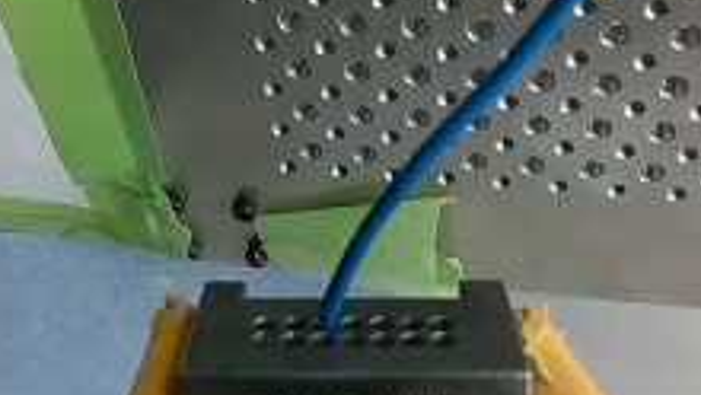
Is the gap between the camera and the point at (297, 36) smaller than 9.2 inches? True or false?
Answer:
False
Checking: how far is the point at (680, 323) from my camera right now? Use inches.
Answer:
Around 16.6 inches.
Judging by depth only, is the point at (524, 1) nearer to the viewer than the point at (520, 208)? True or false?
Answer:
True
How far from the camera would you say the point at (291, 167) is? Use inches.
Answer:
14.8 inches or so.
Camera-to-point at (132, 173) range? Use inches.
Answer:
Looks like 15.6 inches.
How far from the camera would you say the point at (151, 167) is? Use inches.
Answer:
I'd say 15.4 inches.
